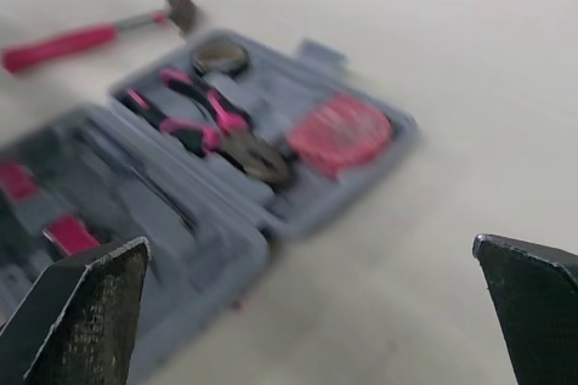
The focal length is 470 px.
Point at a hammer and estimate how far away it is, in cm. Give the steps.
Location: (181, 11)
Edge pixels: (12, 72), (194, 3)
Size in pixels = sqrt((194 - 12)^2 + (72 - 3)^2) = 195 px
Physical size ≈ 17.3 cm
Distance = focal length * physical size / size in pixels = 470 * 17.3 / 195 = 41.7 cm
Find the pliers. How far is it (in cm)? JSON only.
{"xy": [234, 141], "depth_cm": 29.3}
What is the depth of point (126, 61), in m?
0.398
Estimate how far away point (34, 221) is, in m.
0.270
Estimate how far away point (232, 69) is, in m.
0.347
